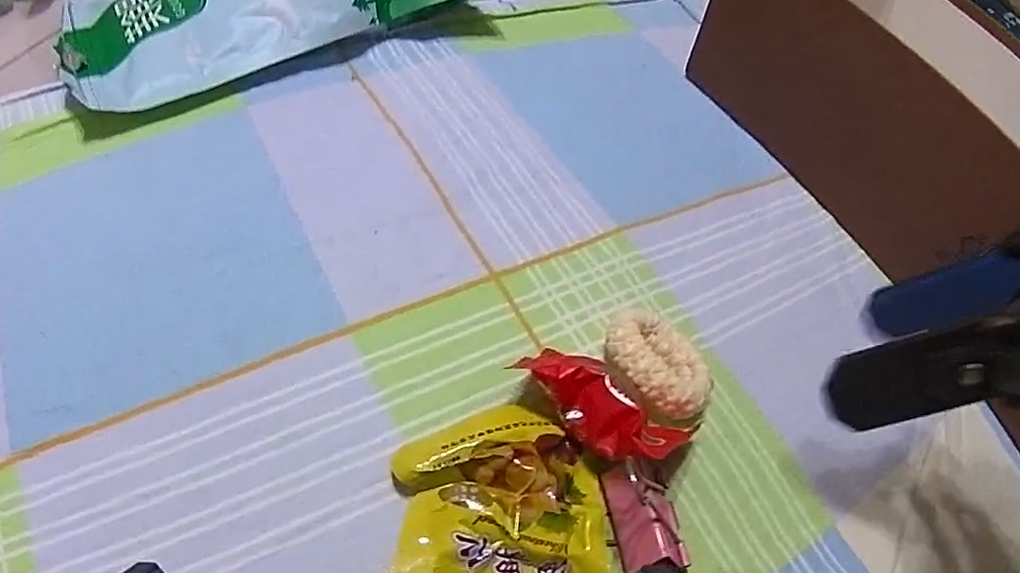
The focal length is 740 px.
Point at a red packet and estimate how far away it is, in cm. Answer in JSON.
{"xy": [596, 407], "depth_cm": 25.5}
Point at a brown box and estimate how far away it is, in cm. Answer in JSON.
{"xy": [889, 92], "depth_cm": 30.4}
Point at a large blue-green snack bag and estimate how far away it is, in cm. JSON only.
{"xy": [267, 12], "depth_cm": 38.3}
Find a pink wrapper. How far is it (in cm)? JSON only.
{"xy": [646, 526], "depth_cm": 24.5}
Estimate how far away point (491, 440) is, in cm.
25.8
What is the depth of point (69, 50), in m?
0.40
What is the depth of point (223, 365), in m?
0.29
